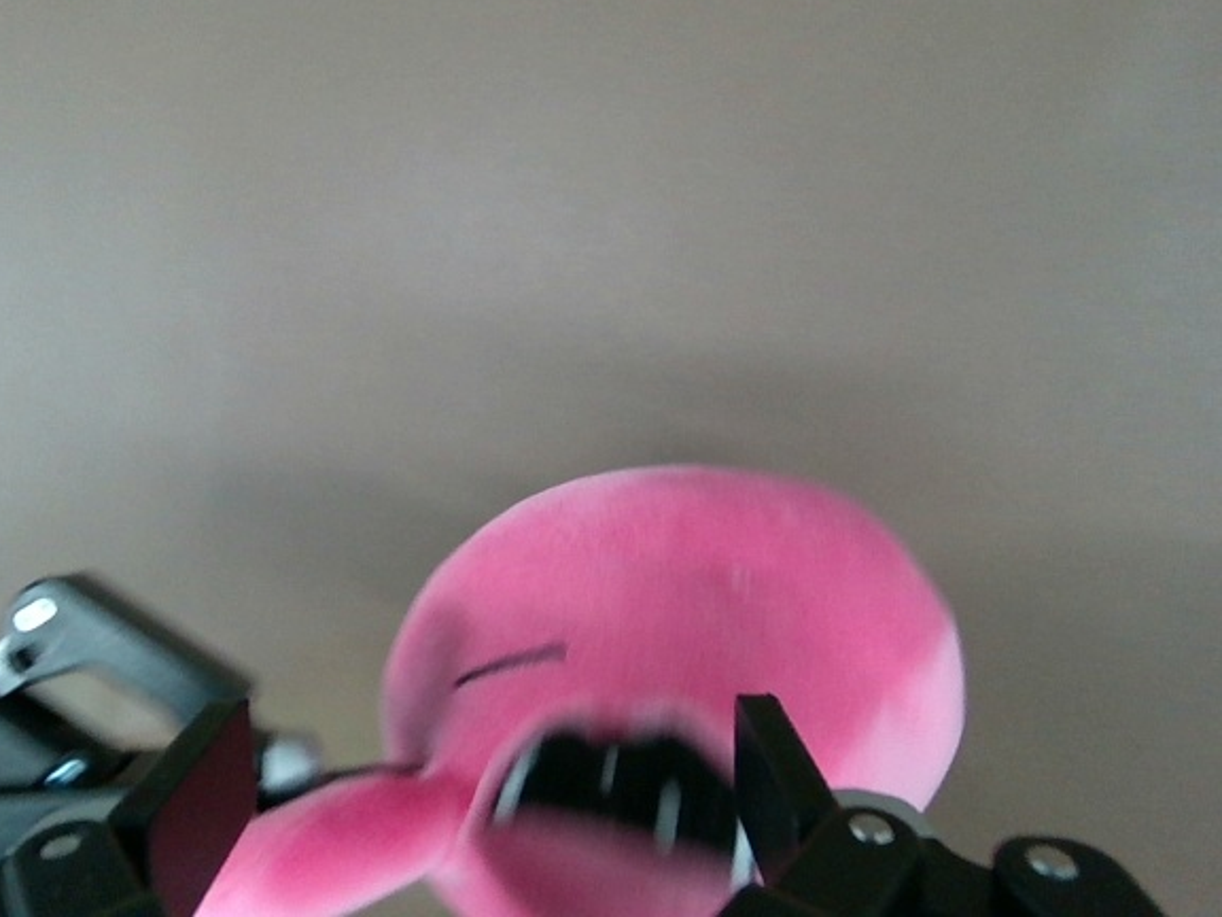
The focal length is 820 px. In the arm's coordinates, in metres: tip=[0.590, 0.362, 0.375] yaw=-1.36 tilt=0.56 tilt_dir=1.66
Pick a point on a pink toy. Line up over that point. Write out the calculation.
Pink toy: at (573, 661)
Where the gripper would land: (590, 649)
Gap right in the image ≈ -0.004 m
Gap up in the image ≈ -0.002 m
Image right, in the arm's axes = (cos(yaw), sin(yaw)) = (cos(-1.36), sin(-1.36)) = (0.209, -0.978)
Image up, in the arm's axes = (-sin(yaw), cos(yaw)) = (0.978, 0.209)
Move = gap right * image right + gap up * image up = -0.004 * (0.209, -0.978) + (-0.002) * (0.978, 0.209) = (-0.003, 0.003) m
Goal = tip + move = (0.590, 0.362) + (-0.003, 0.003) = (0.587, 0.365) m
Distance to move = sqrt((-0.003)^2 + 0.003^2) = 0.004 m
Lined up before the move (within 0.02 m)? 0.004 < 0.02, so yes
